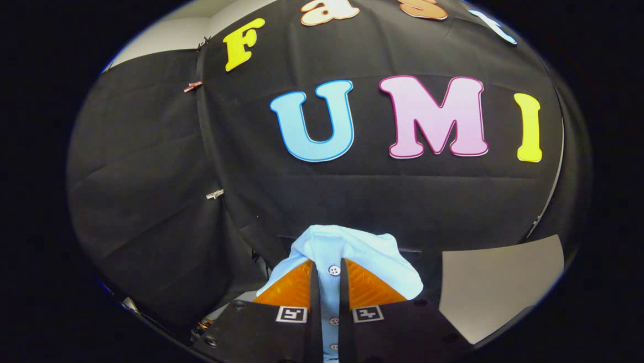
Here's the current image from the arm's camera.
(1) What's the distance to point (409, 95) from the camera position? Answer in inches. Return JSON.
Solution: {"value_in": 18.0}
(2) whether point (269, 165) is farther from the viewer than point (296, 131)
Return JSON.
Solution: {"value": true}
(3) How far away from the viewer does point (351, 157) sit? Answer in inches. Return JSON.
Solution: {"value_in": 24.9}
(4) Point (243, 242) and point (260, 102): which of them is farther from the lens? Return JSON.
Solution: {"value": "point (243, 242)"}
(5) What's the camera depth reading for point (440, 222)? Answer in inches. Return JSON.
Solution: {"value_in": 23.5}
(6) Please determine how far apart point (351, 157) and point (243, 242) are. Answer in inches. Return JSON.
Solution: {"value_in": 38.3}
